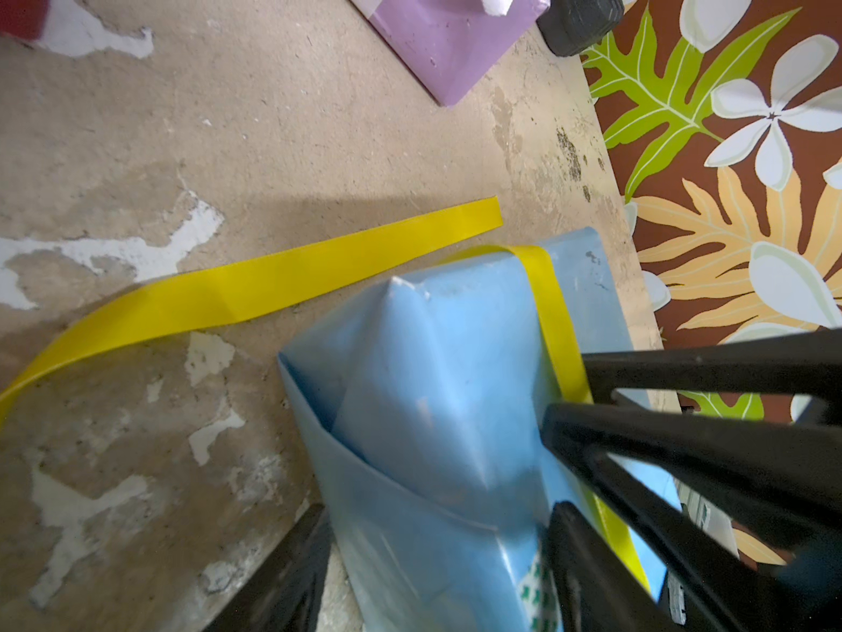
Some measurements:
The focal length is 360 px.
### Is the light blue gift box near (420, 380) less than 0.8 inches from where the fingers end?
No.

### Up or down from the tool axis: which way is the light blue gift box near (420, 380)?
Up.

